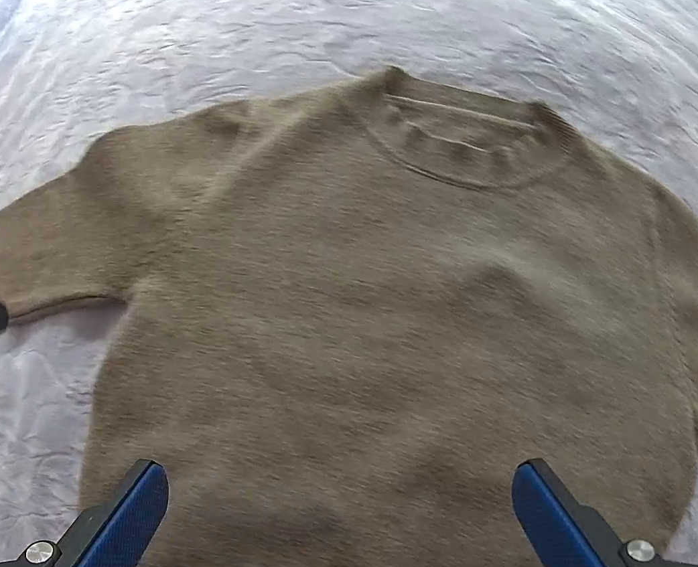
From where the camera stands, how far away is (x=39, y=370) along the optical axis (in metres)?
0.258

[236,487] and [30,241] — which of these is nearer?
[236,487]

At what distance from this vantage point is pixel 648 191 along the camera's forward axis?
252 millimetres

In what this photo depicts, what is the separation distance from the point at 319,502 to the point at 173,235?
7.97 inches

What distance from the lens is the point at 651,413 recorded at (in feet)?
0.662

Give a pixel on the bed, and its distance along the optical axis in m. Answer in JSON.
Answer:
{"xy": [283, 11], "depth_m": 0.341}

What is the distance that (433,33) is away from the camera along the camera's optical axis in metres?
0.309

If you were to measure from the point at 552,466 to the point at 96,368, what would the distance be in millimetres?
313

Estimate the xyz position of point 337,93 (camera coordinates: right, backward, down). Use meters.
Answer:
(-0.008, -0.289, -0.146)

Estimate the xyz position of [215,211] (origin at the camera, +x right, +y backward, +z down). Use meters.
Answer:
(-0.093, -0.276, -0.053)

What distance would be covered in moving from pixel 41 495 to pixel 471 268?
363mm

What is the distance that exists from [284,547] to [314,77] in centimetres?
34.3

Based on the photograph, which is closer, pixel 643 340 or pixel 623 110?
pixel 643 340

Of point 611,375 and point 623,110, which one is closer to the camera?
point 611,375

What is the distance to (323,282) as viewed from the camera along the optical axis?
0.828 feet

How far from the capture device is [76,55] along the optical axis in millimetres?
375

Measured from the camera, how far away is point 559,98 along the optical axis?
28.4cm

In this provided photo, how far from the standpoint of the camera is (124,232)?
0.907 ft
